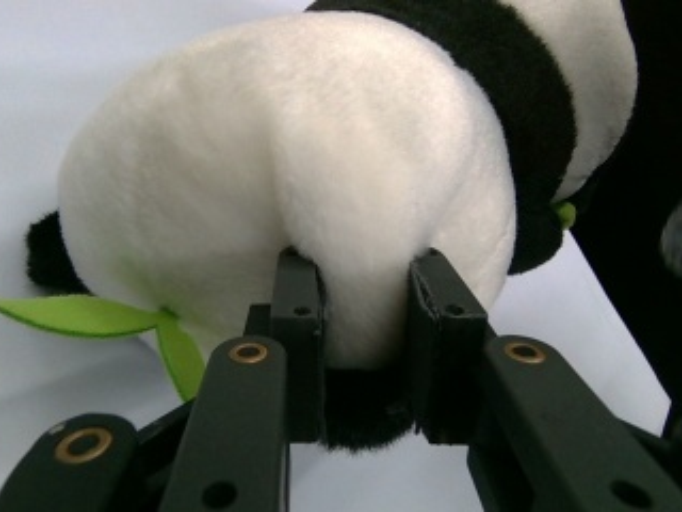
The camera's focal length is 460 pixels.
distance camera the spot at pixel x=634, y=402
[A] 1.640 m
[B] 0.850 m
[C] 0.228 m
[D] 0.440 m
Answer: D
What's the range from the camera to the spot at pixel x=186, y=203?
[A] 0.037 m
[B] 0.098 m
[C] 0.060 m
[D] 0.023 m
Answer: B
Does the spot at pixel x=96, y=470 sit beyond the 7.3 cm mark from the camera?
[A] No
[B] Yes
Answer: A
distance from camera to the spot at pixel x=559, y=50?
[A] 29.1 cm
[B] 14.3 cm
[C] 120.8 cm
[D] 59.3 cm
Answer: B
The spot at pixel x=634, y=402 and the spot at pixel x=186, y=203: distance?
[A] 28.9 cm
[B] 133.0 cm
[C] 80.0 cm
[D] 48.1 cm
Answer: D
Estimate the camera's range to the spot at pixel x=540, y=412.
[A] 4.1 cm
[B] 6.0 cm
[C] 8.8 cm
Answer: B
